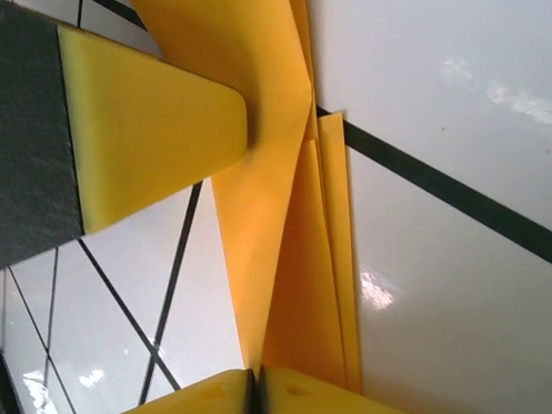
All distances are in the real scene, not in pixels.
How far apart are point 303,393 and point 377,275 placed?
1.00 inches

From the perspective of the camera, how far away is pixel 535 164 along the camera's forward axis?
0.209 ft

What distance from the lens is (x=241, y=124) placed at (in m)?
0.096

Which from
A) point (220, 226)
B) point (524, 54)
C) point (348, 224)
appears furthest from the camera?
point (220, 226)

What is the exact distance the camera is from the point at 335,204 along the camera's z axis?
0.088 m

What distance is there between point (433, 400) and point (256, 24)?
3.21 inches

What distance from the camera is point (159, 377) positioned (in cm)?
15.0

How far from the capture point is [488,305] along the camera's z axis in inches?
2.73

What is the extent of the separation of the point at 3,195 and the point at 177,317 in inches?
2.92

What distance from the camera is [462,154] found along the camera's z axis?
71mm

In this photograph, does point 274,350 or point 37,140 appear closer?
point 37,140

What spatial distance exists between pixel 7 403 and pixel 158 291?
11.35 inches

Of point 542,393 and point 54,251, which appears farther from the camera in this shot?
point 54,251

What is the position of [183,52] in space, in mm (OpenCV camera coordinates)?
(-25, -42, 119)

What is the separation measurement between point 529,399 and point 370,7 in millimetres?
69

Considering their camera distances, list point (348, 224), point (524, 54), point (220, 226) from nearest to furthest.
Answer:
point (524, 54) < point (348, 224) < point (220, 226)

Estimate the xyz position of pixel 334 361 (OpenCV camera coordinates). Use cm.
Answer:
(1.2, 3.2, 8.9)

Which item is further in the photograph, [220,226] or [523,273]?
[220,226]

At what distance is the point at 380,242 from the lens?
0.083 m

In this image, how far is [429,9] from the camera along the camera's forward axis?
73 millimetres

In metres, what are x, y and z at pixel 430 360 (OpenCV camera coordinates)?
(0.027, 0.027, 0.077)

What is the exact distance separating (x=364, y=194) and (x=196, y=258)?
0.061 meters

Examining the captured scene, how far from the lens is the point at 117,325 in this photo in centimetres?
17.2
